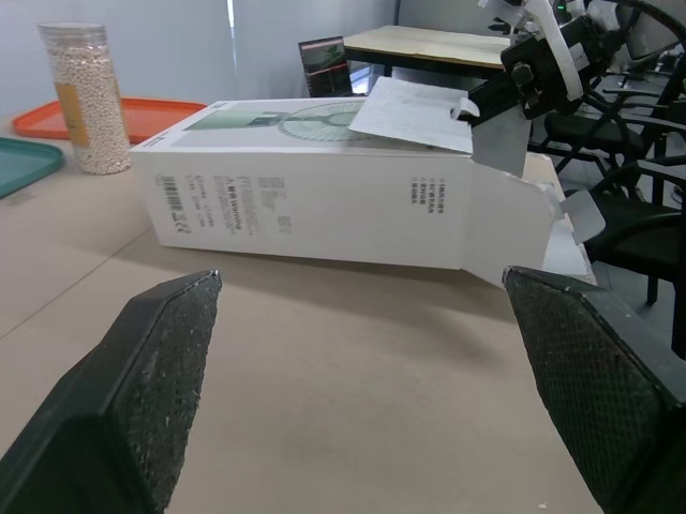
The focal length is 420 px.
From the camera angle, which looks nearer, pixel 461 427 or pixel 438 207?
pixel 461 427

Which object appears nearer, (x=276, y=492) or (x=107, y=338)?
(x=107, y=338)

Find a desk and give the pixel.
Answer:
(450,44)

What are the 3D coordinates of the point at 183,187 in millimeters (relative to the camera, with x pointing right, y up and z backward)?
(-119, 51, -312)

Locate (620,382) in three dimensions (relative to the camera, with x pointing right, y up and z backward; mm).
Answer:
(41, -19, -63)

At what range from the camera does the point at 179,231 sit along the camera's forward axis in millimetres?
333

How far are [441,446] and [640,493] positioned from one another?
0.166m

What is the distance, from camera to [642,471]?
2.36 inches

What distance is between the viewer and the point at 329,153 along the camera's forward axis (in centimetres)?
27.9

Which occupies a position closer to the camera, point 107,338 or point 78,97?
point 107,338

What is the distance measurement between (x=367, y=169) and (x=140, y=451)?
0.239m

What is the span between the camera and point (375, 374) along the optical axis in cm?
25.1

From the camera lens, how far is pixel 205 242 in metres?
0.335

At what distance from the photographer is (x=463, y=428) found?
22.5 centimetres

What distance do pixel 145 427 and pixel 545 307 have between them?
0.074 m

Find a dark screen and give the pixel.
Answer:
(324,66)

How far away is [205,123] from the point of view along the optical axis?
356mm

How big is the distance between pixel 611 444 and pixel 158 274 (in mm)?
309

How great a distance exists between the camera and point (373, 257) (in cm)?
31.2
